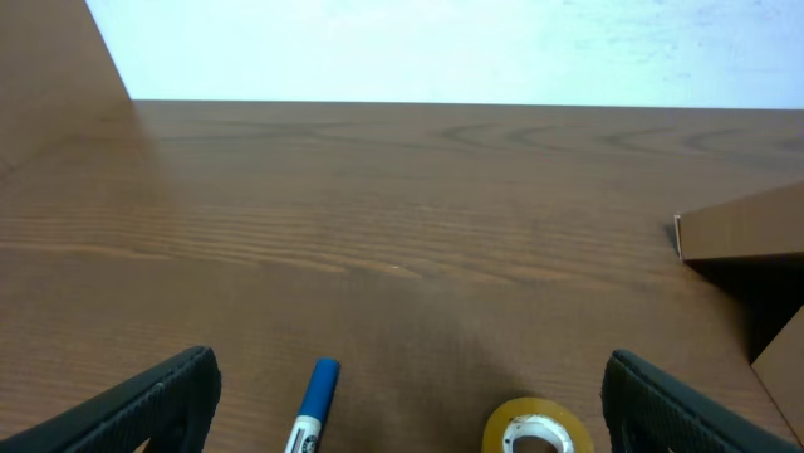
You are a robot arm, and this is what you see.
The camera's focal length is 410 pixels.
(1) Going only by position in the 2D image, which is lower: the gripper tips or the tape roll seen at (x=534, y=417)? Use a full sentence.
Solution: In the 2D image, the tape roll seen at (x=534, y=417) appears lower than the gripper tips.
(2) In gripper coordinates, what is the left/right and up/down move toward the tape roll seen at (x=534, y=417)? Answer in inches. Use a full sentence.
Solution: The in-plane displacement from the gripper axis to the tape roll seen at (x=534, y=417) amounts to 2.8 in to the right and 4.6 in down.
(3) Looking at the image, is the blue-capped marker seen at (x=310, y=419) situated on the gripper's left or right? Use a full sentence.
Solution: To center on the blue-capped marker seen at (x=310, y=419), the arm must translate left.
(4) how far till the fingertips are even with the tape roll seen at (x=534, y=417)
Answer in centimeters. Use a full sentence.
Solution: The forward offset of the tape roll seen at (x=534, y=417) from the gripper's fingertips along the gripper's axis is 8.1 cm.
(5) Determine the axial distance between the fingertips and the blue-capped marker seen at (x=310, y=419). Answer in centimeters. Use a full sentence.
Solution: The approach-axis offset between the TCP and the blue-capped marker seen at (x=310, y=419) is 8.5 cm.
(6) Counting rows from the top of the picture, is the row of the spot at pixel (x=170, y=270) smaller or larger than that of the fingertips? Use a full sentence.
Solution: The row number is smaller for the spot at pixel (x=170, y=270).
